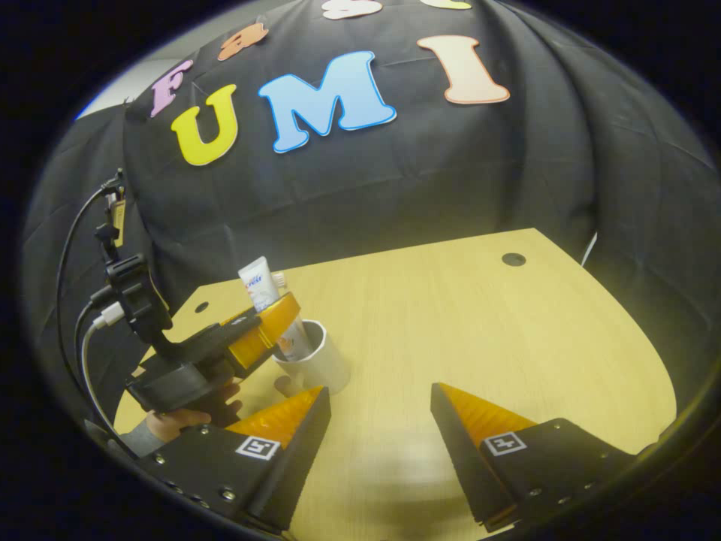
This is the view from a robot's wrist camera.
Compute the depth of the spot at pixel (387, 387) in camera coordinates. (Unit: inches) It's about 11.3 inches away.
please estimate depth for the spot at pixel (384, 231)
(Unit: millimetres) Roughly 656 millimetres from the viewpoint.
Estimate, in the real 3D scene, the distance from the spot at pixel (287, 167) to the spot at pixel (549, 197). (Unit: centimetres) Close to 74.6 centimetres.
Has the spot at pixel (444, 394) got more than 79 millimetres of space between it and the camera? yes
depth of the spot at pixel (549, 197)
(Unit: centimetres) It's roughly 49.1 centimetres from the lens.
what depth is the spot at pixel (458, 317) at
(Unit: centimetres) 36.5 centimetres.
